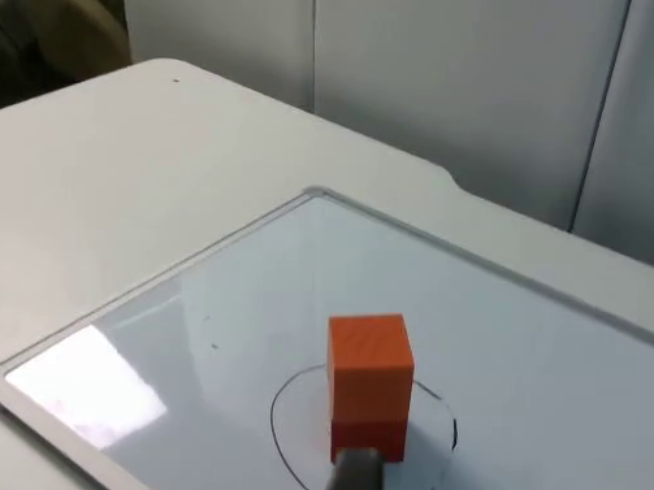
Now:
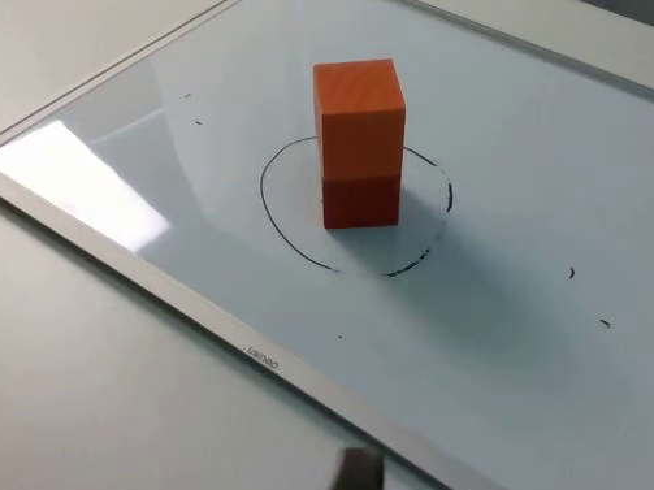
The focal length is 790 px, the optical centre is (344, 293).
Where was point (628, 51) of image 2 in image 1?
[627, 291]
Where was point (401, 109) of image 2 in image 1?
[409, 366]
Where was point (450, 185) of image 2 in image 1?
[455, 420]
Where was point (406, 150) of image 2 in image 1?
[413, 382]
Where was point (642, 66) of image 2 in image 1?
[641, 307]
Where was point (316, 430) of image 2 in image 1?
out of view
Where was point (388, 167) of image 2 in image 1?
[395, 413]
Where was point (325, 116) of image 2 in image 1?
[337, 369]
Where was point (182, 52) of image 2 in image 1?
[206, 274]
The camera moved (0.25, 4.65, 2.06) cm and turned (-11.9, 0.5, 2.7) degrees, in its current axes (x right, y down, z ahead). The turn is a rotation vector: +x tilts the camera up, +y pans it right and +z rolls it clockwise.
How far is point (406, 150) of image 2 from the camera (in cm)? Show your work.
Match in image 1: (413, 382)
Lens distortion: small
With the camera's turn undone = (413, 382) rotated by (11.9, -0.5, -2.7) degrees = (406, 214)
Disparity in y = 214 - 150 = 64 px
Pixels from centre = 214 - 293 = -79 px
Depth = (focal length * move down - pixels from centre * move ahead) / disparity = (790 * 4.65 - (-79) * 2.06) / 64 = (3673.5 - (-162.74)) / 64 = 3836.24 / 64 = 59.9 cm
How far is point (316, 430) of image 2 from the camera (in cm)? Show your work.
Match in image 1: out of view, so can't triangulate
Estimated depth: about 43.7 cm
